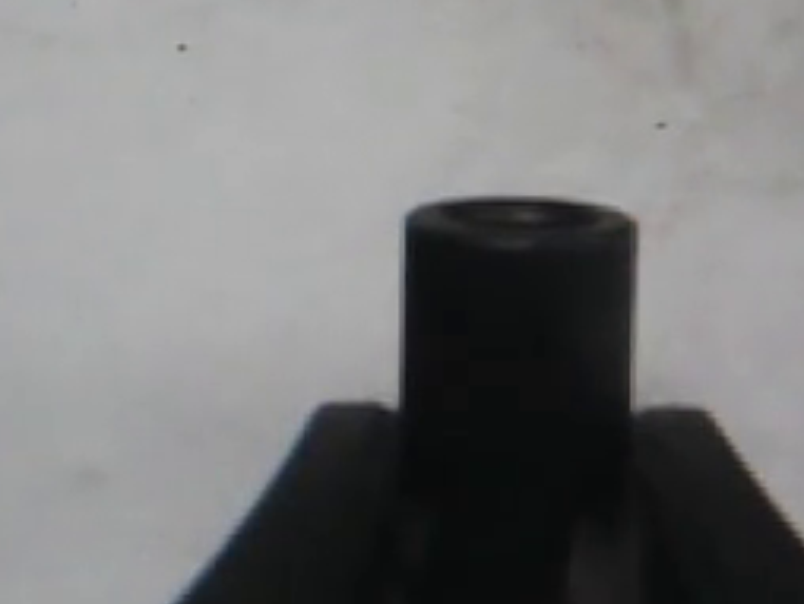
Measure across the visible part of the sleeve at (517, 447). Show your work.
True size: about 1.7 cm
Opposite edges: (400, 446), (631, 448)
Size in the image = sqrt((631 - 400)^2 + (448 - 446)^2) = 231 px
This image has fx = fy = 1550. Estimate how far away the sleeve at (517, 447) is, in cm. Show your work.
Depth = focal length * true size / size in the image = 1550 * 1.7 / 231 = 11.4 cm
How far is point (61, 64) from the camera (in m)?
0.34
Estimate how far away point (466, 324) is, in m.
0.11
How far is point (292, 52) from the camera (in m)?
0.34
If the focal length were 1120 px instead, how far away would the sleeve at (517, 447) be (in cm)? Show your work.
Depth = focal length * true size / size in the image = 1120 * 1.7 / 231 = 8.2 cm
